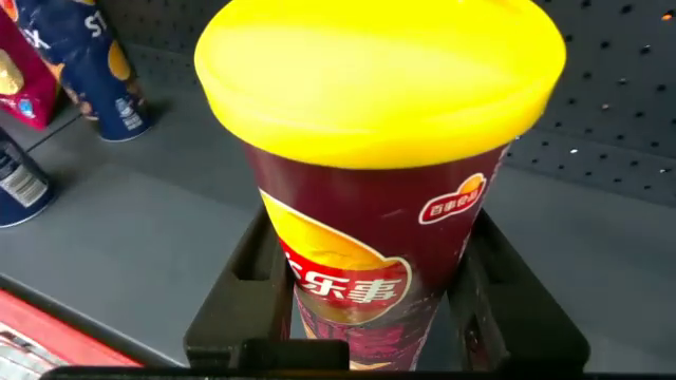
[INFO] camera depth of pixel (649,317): 0.265 m
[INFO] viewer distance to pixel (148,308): 0.268 m
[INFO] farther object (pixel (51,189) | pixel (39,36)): pixel (51,189)
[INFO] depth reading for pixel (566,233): 0.314 m
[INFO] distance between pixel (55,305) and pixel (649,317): 0.458 m
